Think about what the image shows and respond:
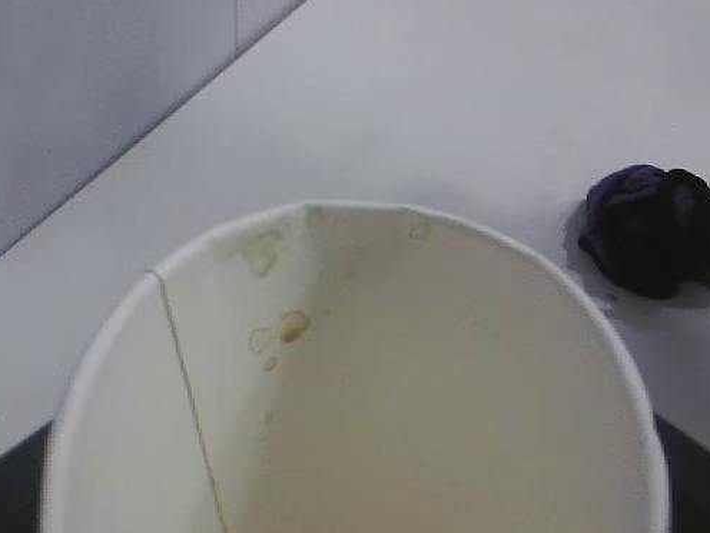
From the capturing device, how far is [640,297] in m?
0.37

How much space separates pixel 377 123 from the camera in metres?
0.44

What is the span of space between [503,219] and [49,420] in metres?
0.24

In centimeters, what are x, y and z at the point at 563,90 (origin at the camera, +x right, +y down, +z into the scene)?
(13.3, -11.2, 47.0)

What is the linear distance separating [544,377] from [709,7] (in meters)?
0.54

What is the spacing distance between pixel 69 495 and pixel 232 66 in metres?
0.41

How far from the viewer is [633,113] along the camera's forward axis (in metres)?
0.46

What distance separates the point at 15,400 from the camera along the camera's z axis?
0.32 m

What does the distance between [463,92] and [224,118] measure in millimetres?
149

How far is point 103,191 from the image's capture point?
15.32 inches

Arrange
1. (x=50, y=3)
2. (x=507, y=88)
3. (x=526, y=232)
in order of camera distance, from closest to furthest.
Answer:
(x=50, y=3), (x=526, y=232), (x=507, y=88)

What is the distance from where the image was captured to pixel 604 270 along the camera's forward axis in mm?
369

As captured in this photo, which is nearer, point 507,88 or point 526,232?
point 526,232

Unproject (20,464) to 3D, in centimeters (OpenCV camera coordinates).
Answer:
(-4.0, 2.4, 9.0)

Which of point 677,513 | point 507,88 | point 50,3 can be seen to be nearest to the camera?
point 677,513

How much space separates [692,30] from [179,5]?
0.36 meters

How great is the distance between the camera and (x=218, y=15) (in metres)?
0.44

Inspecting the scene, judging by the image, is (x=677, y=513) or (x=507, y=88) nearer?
(x=677, y=513)

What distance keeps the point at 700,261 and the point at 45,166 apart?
1.047 ft

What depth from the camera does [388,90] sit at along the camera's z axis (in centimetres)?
45.7

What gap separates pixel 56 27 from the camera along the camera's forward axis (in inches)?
13.23

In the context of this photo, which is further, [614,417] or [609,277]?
[609,277]

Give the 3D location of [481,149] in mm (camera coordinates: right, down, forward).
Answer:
(74, -68, 428)
